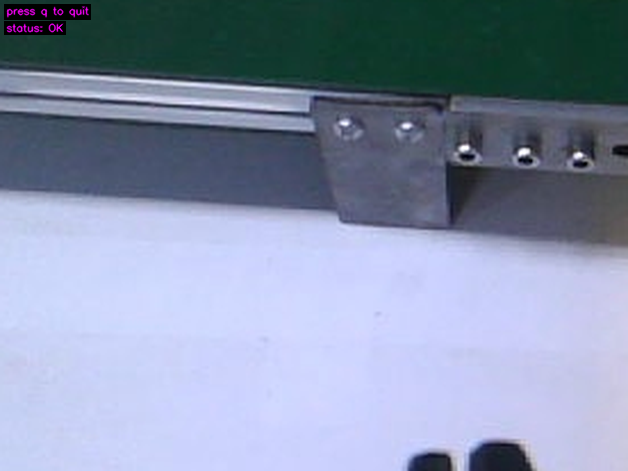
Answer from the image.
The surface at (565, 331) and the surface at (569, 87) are 8.0 cm apart.
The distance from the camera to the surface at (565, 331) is 31.7 cm.
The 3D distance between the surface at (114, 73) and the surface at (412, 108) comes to 7.4 cm.
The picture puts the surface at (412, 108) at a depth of 27.4 cm.
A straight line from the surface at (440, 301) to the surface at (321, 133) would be 6.8 cm long.
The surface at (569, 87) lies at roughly 27.0 cm from the camera.
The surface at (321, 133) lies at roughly 28.9 cm from the camera.
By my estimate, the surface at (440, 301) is 32.6 cm from the camera.
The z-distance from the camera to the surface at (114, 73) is 28.6 cm.
